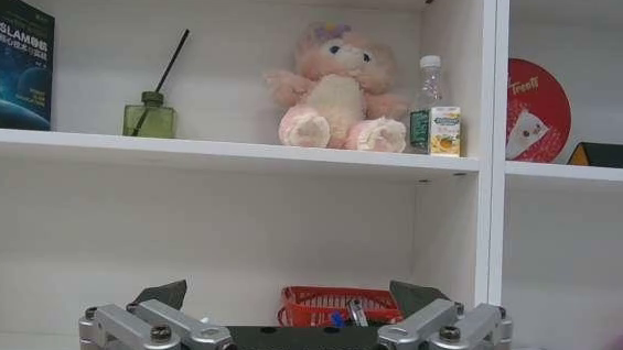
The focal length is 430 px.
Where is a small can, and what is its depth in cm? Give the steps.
Pixel: (446, 123)
Edge pixels: (429, 132), (460, 132)
Apparent size = 460 - 429 = 31 px
Actual size ~ 4.4 cm
Distance from the camera = focal length * actual size / apparent size = 430 * 4.4 / 31 = 61.0 cm
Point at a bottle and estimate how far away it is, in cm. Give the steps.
Pixel: (147, 120)
Edge pixels: (124, 112), (174, 115)
Apparent size = sqrt((174 - 124)**2 + (115 - 112)**2) = 50 px
Actual size ~ 9.2 cm
Distance from the camera = focal length * actual size / apparent size = 430 * 9.2 / 50 = 79.1 cm
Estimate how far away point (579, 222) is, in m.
0.85
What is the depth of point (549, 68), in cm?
86.3
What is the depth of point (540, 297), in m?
0.84
